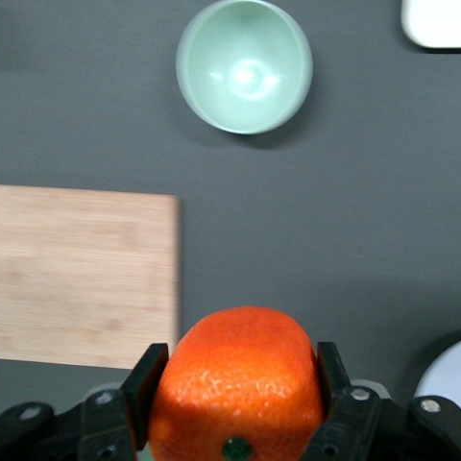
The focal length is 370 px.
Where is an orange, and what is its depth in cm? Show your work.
Pixel: (239, 398)
Edges: (159, 383), (318, 383)
Span in pixels = 318 - 159 = 159 px
Actual span ≈ 5.5 cm
Distance from the camera = focal length × actual span / span in pixels = 370 × 5.5 / 159 = 12.8 cm
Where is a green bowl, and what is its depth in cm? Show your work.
Pixel: (243, 55)
Edges: (177, 67), (311, 67)
Span in pixels = 311 - 177 = 134 px
Actual span ≈ 14.3 cm
Distance from the camera = focal length × actual span / span in pixels = 370 × 14.3 / 134 = 39.5 cm
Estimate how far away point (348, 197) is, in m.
0.462
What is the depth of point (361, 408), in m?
0.106
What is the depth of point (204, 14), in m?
0.385
